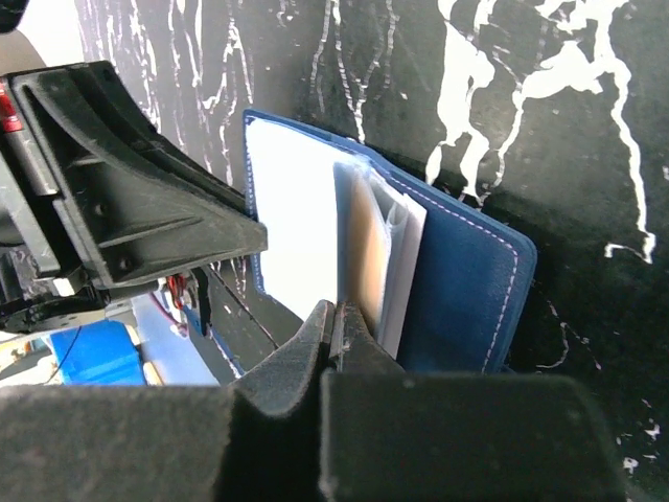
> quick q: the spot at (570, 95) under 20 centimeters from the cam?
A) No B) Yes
B
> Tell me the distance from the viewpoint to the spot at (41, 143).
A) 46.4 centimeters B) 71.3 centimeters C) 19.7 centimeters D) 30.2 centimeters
C
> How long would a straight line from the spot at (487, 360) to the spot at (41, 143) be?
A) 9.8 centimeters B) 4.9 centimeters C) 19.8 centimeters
C
